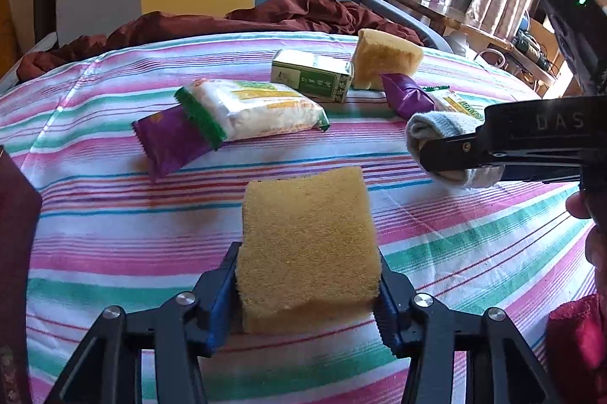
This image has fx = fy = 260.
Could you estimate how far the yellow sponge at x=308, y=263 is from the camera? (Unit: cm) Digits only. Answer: 9.3
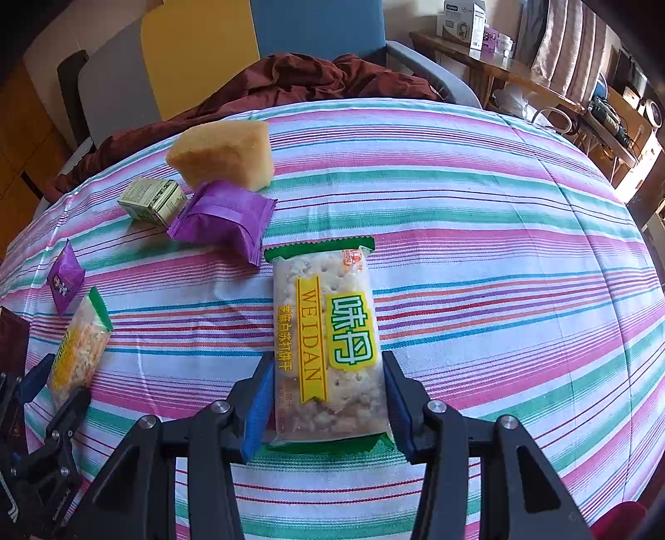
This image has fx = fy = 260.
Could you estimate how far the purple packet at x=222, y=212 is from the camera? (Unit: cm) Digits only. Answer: 13.4
